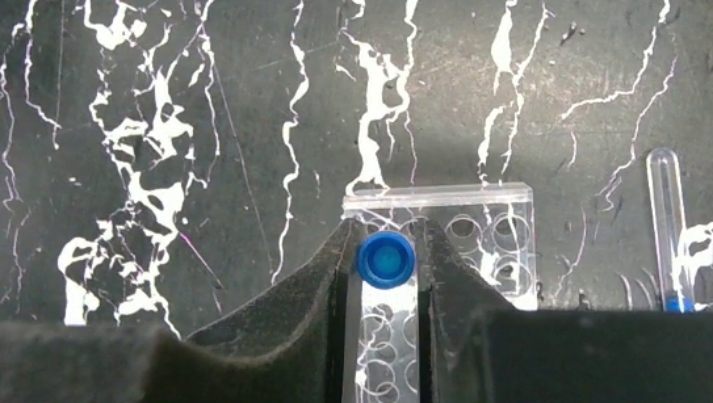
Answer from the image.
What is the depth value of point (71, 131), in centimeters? roughly 28.5 centimeters
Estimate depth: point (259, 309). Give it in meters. roughly 0.091 meters
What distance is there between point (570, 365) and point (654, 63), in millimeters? roughly 243 millimeters
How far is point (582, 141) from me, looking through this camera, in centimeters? roughly 24.2 centimeters
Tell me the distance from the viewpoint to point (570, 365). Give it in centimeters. roughly 3.2 centimeters
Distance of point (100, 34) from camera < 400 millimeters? yep
